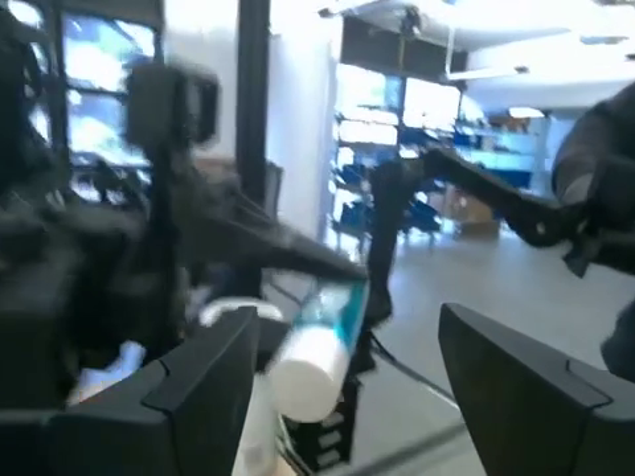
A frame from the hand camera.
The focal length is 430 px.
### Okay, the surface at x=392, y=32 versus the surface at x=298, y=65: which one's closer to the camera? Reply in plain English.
The surface at x=298, y=65 is closer.

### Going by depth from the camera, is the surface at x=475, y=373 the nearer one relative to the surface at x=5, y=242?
yes

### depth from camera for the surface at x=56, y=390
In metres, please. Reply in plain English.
Estimated at 0.13 m.

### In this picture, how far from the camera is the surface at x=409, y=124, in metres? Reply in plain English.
I'd say 4.97 m.

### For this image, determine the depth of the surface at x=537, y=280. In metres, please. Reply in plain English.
Roughly 4.33 m from the viewpoint.

